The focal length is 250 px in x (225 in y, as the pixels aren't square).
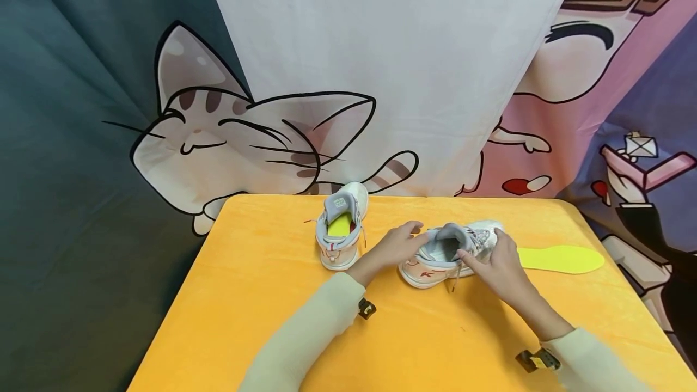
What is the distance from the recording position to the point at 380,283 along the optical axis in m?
0.578

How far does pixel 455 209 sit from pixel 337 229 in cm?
33.9

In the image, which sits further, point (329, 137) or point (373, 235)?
point (373, 235)

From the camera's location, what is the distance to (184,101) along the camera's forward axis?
1.755ft

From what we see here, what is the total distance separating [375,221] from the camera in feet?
2.334

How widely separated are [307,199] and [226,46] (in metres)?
0.441

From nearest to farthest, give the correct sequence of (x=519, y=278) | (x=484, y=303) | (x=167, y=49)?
(x=519, y=278), (x=167, y=49), (x=484, y=303)

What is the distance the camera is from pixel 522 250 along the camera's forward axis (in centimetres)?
60.5

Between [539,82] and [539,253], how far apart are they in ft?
1.369

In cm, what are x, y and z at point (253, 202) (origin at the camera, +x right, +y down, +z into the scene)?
(-28.6, 2.0, 75.1)

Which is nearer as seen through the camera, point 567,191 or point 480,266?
point 480,266

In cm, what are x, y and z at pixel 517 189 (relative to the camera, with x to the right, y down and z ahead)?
(46.6, -2.2, 70.6)

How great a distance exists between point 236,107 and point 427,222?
558 millimetres

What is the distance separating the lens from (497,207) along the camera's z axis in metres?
0.697

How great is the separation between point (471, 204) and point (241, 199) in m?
0.671

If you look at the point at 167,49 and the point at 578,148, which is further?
the point at 578,148

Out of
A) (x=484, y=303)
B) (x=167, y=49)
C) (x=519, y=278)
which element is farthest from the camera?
(x=484, y=303)

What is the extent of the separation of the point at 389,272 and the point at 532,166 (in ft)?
1.520

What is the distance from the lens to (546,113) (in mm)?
515

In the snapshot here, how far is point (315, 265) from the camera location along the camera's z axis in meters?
0.618

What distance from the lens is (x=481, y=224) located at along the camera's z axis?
2.010 feet

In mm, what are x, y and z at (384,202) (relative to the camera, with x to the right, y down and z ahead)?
(103, 18, 749)

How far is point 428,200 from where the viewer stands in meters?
0.735
